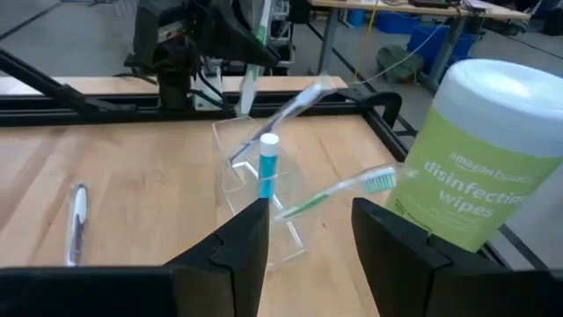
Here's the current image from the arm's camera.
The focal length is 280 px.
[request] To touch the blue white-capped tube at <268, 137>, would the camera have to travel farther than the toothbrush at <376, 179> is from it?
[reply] yes
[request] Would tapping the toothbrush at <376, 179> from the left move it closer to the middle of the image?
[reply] no
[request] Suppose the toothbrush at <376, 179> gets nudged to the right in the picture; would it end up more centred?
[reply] no
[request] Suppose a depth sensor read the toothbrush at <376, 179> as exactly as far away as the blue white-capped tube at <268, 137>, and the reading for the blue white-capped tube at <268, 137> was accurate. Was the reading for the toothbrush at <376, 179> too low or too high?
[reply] too high
